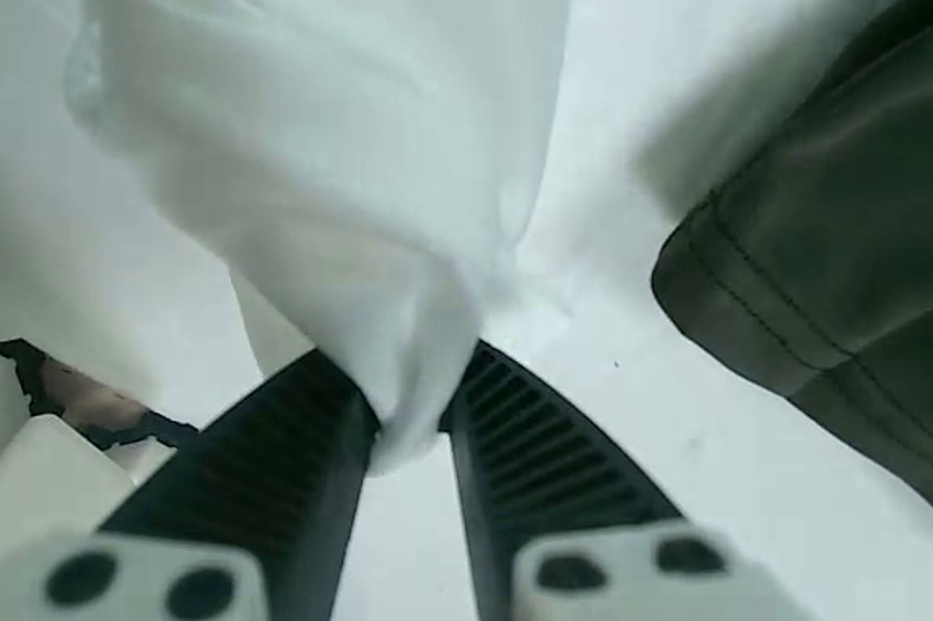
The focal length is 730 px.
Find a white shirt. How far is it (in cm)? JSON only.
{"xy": [325, 150], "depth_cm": 12.8}
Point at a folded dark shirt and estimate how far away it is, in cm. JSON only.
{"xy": [829, 280], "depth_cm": 13.3}
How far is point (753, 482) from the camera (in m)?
0.191
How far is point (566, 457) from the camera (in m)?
0.096
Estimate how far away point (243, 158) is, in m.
0.129
